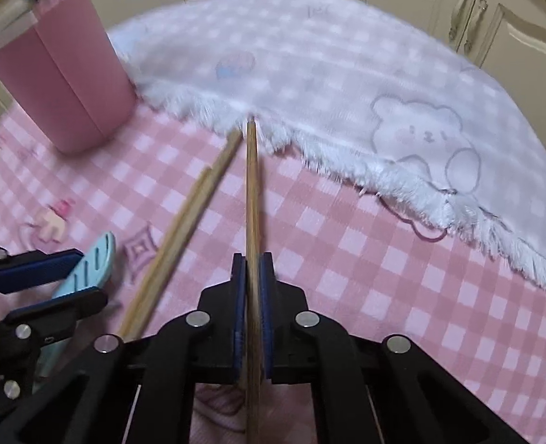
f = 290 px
The distance from the camera to the pink holder near (69, 75) is 12.5cm.
The camera is separated from the knife near (99, 254) by 13.4cm.
Of the spot at (442, 125) and the spot at (226, 53), the more remote from the camera is the spot at (226, 53).
Looking through the camera, the white fringed cloth near (345, 84) is about 18.2cm away.
The spot at (254, 214) sits 14.1cm from the camera.
The spot at (186, 206) appears at a camera distance of 15.6cm.
In camera coordinates, the spot at (276, 132) has a depth of 16.9cm.
